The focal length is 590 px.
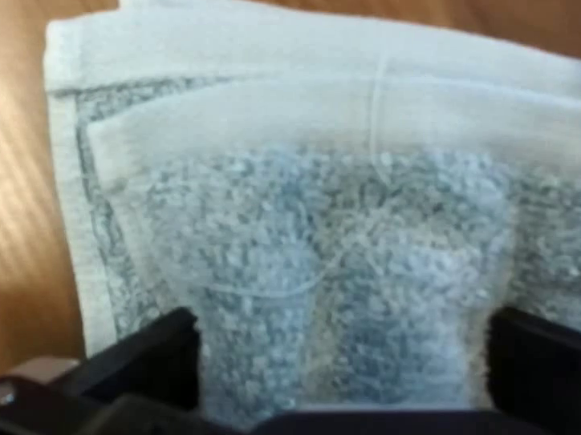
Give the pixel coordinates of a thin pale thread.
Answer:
(278, 295)

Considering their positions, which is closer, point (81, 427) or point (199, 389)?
point (81, 427)

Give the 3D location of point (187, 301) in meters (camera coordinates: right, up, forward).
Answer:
(-0.024, -0.020, 0.135)

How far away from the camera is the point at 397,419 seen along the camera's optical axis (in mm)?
98

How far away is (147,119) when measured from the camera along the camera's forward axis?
5.17 inches

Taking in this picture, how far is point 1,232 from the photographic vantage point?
0.450ft

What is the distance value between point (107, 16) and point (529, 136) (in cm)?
9.7

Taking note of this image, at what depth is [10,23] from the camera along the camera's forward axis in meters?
0.132

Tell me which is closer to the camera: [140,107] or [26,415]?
[26,415]

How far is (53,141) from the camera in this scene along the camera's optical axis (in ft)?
0.435

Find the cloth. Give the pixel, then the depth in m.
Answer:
[428, 243], 0.136 m

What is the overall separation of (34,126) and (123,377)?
67mm

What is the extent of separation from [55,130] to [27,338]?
0.172 ft

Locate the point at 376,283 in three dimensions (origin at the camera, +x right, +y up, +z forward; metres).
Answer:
(0.019, -0.015, 0.135)

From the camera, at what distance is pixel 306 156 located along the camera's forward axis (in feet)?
0.439

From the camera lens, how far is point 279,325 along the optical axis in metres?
0.136

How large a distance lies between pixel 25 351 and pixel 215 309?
0.051 meters

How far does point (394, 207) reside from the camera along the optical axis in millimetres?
135
